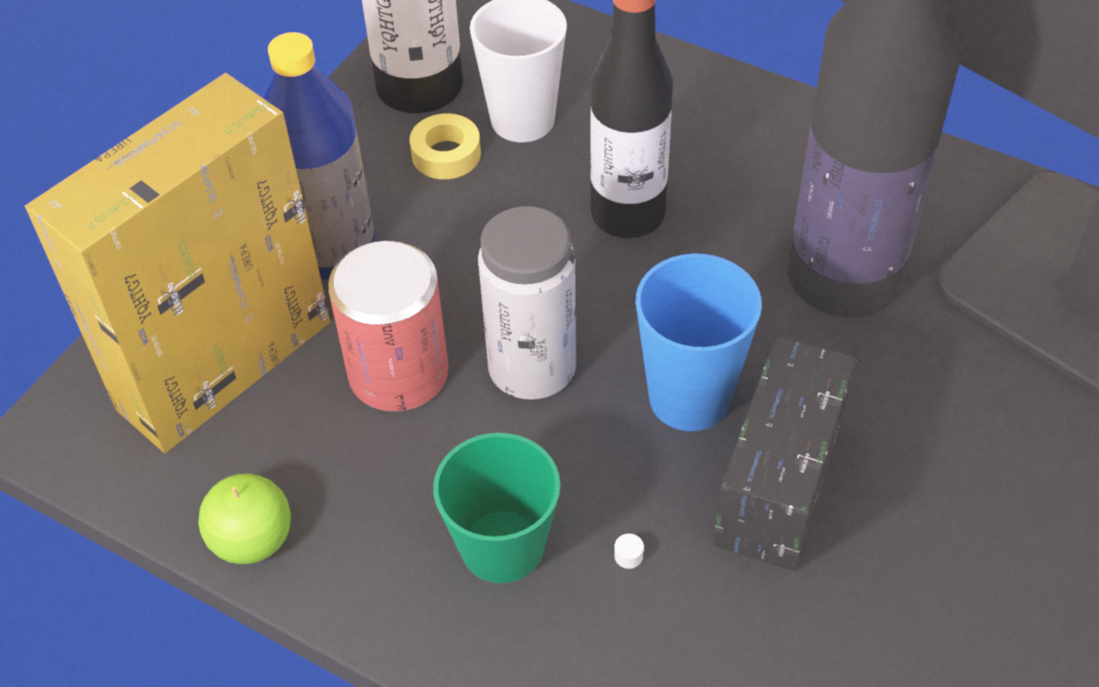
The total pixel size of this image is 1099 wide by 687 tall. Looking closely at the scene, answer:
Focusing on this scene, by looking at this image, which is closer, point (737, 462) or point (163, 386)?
point (737, 462)

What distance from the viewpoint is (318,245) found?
3.641 ft

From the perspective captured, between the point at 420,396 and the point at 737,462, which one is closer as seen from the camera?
the point at 737,462

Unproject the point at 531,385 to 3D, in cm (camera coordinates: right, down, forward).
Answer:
(-1.3, 3.0, 104.7)

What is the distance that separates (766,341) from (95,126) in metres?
1.758

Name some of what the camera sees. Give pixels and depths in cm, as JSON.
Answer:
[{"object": "bottle", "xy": [321, 151], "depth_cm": 103.6}, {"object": "cup", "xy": [695, 319], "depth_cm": 104.4}]

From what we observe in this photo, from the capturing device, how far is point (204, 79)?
2598 millimetres

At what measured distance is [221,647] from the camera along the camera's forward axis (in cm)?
192.5

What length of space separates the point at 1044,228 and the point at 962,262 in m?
0.077

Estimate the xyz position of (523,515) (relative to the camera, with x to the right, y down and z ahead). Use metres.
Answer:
(-0.018, 0.118, 1.003)

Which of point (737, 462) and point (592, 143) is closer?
point (737, 462)

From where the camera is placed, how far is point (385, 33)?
46.82 inches

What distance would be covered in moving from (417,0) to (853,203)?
38.9cm

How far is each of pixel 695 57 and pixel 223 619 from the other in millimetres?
1064

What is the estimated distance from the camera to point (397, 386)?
1035mm

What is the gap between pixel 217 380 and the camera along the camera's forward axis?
3.432 feet

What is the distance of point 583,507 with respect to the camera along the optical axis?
1.011m

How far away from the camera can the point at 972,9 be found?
40.65 inches
